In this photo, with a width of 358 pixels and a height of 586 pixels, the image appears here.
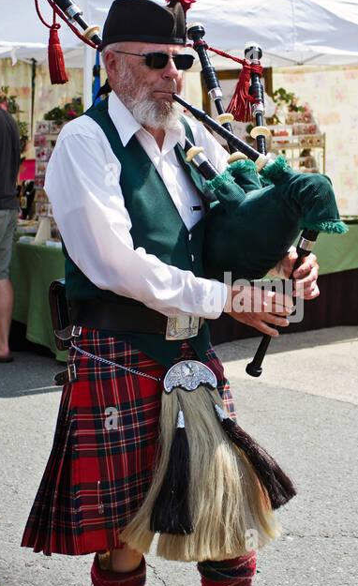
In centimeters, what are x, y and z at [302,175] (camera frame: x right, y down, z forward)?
(29, -27, 267)

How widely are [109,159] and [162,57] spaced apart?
0.97 feet

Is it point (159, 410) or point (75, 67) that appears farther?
point (75, 67)

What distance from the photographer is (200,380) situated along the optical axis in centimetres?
295

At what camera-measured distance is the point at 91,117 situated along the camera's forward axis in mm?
2912

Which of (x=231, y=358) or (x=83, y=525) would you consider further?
(x=231, y=358)

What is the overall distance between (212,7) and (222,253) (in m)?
5.14

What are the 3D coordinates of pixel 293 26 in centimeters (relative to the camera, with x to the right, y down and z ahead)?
(80, -185, 804)

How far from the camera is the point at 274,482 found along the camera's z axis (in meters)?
3.00

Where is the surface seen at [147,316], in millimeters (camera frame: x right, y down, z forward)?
(-79, 60, 2941)

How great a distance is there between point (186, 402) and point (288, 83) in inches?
335

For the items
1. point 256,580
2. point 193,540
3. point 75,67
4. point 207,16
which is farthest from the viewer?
point 75,67

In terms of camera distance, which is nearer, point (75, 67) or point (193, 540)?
point (193, 540)

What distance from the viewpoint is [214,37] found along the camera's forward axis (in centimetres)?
778

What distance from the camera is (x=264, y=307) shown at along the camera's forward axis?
9.26ft

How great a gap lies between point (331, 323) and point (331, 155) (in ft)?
8.06

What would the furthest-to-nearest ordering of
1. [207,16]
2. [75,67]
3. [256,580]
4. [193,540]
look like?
1. [75,67]
2. [207,16]
3. [256,580]
4. [193,540]

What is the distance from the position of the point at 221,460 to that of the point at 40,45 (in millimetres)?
5878

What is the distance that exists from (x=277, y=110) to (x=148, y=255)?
678 cm

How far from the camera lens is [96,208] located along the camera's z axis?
2744 mm

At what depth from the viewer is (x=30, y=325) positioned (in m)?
8.14

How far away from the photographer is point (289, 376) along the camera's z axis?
7.56m

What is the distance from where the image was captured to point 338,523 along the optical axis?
187 inches
